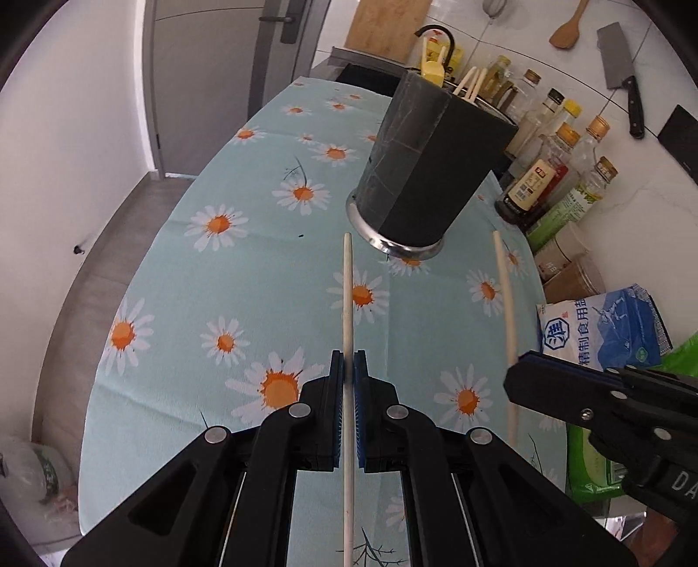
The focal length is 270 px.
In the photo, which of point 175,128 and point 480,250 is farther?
point 175,128

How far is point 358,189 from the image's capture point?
0.870 feet

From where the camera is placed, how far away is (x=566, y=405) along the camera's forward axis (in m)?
0.066

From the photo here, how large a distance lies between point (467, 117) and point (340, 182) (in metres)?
0.184

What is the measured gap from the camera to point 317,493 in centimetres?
14.2

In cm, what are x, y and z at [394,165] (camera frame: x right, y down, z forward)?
(3.6, -10.5, 20.5)

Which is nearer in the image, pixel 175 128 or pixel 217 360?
pixel 217 360

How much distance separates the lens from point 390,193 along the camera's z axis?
22.4 centimetres

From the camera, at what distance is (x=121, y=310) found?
0.527 feet

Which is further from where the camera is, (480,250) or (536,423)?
(480,250)

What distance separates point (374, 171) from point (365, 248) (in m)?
0.075

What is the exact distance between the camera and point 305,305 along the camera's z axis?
8.34 inches

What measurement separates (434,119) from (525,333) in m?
0.250

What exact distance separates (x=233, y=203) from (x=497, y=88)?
2.116 ft

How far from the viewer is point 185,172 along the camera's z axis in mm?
1326

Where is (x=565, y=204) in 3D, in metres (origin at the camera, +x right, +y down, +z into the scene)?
(0.319, -0.130, 0.291)

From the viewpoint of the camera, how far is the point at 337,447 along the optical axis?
0.071m
